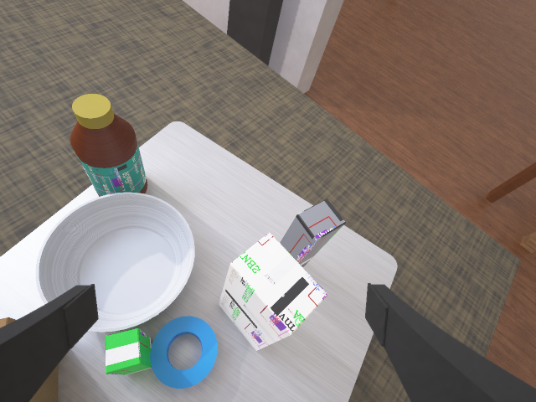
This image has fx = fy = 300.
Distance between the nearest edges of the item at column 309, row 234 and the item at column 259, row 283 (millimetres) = 30
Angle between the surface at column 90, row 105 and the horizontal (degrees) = 0
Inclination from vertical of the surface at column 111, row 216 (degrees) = 29
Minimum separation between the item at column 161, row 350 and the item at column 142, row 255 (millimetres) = 15
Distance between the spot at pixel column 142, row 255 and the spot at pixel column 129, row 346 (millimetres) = 117
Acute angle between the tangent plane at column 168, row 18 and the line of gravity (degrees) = 90
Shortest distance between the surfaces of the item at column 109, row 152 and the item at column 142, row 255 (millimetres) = 12
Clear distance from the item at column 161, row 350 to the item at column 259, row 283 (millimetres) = 22
